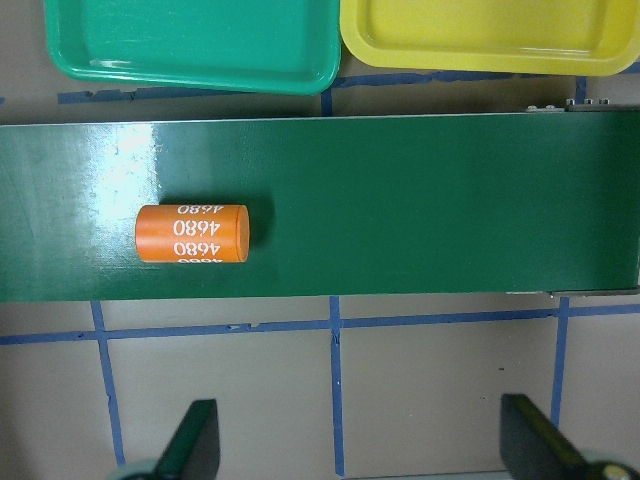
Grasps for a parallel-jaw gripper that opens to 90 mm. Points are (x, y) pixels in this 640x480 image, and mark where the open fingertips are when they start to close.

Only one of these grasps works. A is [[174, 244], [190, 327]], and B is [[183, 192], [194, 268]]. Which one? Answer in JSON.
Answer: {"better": "B", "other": "finger_hits_object"}

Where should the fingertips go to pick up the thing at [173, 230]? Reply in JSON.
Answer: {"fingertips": [[194, 191], [199, 269]]}

